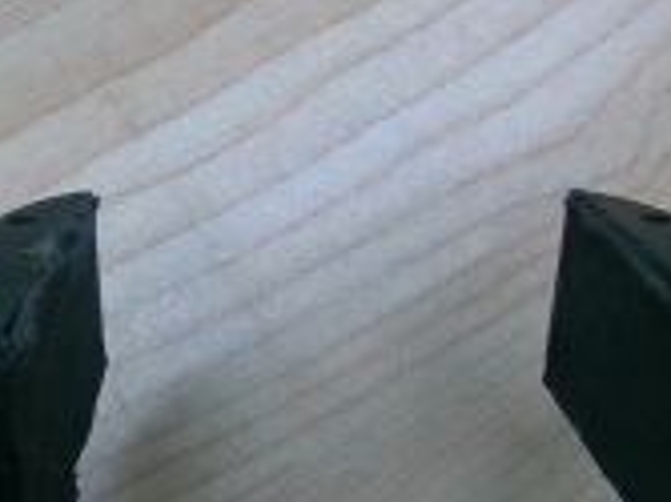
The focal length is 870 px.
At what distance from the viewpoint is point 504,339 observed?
11.8cm

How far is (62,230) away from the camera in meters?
0.089

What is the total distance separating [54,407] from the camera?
0.081m

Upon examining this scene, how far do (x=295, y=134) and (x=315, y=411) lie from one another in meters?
0.043

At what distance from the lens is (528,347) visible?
0.118m

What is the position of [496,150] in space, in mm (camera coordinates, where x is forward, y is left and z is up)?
(132, -24, 15)

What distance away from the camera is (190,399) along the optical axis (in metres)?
0.113

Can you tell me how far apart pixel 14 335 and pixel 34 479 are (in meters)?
0.013

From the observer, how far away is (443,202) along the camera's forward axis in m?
0.128

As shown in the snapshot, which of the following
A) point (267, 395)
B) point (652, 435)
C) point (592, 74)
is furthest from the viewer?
point (592, 74)

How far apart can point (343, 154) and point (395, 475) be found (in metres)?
0.048

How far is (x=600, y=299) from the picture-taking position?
0.092 m

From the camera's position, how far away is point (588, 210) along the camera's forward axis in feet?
0.314

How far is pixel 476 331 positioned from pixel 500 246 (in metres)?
0.013

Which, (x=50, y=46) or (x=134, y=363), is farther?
(x=50, y=46)

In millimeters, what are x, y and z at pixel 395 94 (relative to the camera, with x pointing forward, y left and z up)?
(136, -9, 24)

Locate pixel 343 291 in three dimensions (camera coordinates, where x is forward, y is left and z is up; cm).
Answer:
(12.1, -0.1, -0.6)

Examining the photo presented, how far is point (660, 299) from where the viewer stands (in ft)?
0.267

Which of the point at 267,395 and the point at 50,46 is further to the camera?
the point at 50,46

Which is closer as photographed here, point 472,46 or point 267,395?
point 267,395

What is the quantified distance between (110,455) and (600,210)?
2.62 inches

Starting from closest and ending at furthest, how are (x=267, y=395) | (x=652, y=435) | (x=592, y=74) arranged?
(x=652, y=435) < (x=267, y=395) < (x=592, y=74)
